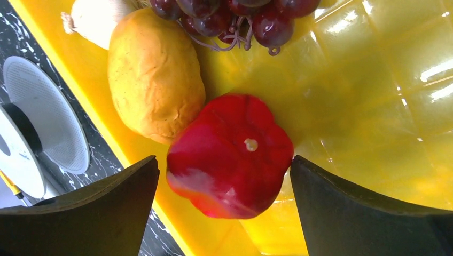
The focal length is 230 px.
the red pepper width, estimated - 65 mm
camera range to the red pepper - 124 mm
